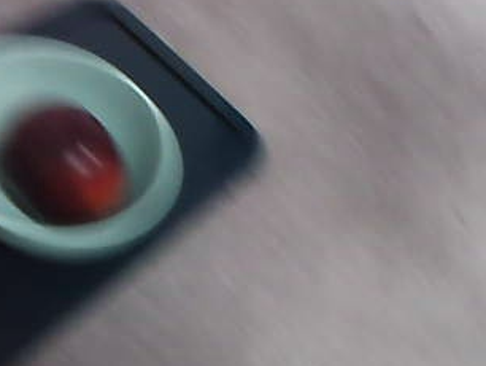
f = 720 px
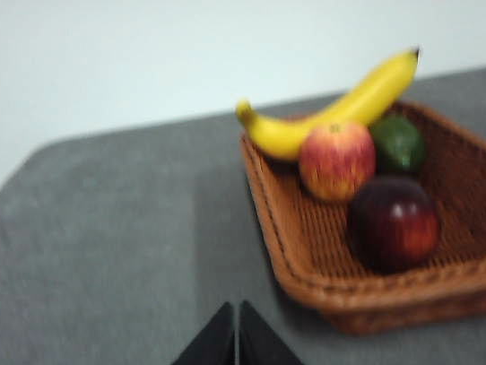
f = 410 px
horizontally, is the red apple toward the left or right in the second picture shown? Right
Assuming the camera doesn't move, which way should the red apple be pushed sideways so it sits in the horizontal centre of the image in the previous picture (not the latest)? Right
